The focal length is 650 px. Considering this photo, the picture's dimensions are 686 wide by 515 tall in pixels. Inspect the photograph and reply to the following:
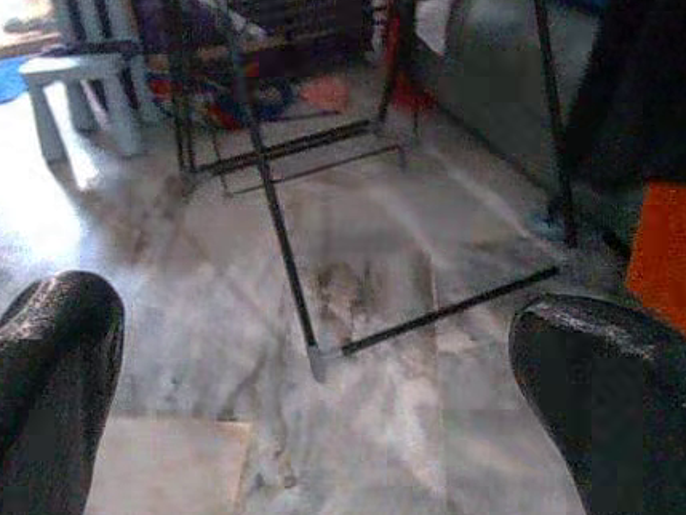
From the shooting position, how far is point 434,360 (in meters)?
1.093

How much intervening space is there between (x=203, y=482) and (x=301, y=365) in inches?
10.43

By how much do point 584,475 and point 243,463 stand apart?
2.993 feet

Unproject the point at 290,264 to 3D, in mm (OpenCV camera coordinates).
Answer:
(-83, 12, 1008)

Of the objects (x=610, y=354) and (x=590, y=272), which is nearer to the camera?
(x=610, y=354)

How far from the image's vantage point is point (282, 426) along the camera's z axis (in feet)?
3.258

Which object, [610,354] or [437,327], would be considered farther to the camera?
[437,327]

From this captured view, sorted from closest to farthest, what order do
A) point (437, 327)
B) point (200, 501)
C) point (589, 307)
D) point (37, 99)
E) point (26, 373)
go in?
point (26, 373) < point (589, 307) < point (200, 501) < point (437, 327) < point (37, 99)

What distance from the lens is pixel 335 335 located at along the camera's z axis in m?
1.152

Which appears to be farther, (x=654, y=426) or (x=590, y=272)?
(x=590, y=272)

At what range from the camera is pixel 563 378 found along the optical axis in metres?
0.091

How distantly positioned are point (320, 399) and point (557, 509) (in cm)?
37.6

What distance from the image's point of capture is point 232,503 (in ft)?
2.908

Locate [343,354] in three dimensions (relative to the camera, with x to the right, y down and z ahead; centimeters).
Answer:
(-0.1, 16.6, 110.7)

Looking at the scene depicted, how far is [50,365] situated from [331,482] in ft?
2.934

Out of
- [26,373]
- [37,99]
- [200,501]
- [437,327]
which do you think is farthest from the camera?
[37,99]

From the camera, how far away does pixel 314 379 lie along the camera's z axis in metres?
1.069

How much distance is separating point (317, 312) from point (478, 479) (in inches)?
16.82

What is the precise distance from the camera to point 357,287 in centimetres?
125.4

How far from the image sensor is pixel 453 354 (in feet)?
3.623

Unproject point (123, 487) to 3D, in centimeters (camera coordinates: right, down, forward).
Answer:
(-31.9, 33.5, 90.9)

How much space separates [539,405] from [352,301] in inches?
44.23

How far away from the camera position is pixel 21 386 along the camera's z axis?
66mm
